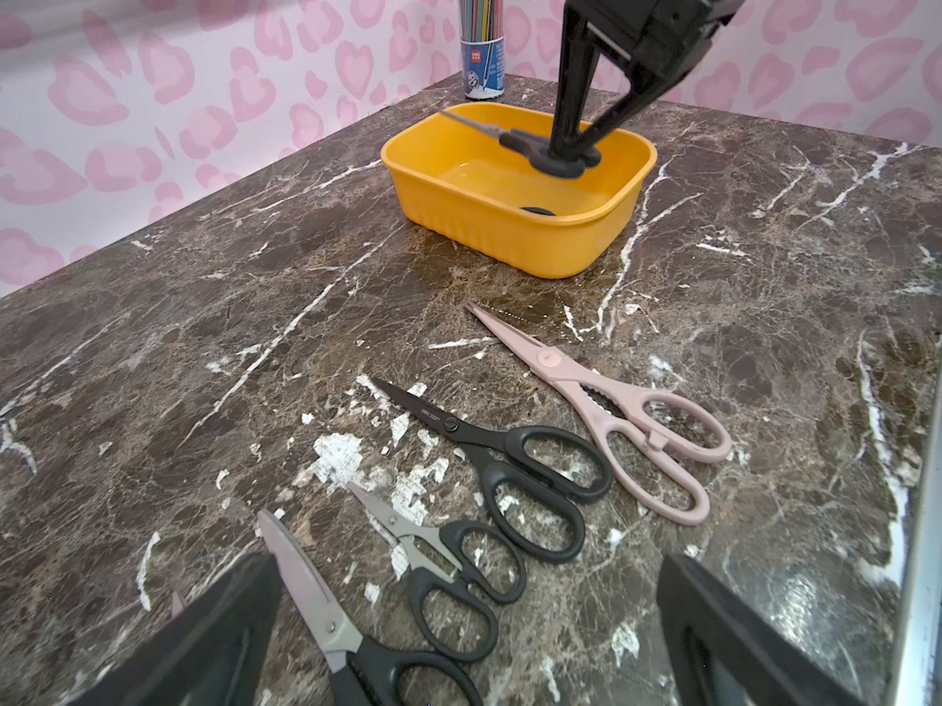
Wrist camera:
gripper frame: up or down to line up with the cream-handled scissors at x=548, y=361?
In the end effector's frame, the vertical direction toward the cream-handled scissors at x=548, y=361 is down.
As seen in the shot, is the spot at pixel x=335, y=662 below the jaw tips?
Yes.
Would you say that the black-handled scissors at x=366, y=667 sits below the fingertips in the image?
Yes.
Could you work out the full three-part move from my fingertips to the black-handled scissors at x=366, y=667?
Go 4.6 cm left, 11.6 cm down and 3.8 cm forward.
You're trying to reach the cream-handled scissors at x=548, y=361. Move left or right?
Right for the cream-handled scissors at x=548, y=361.
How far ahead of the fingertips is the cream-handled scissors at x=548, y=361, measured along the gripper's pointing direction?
Approx. 18.6 cm.
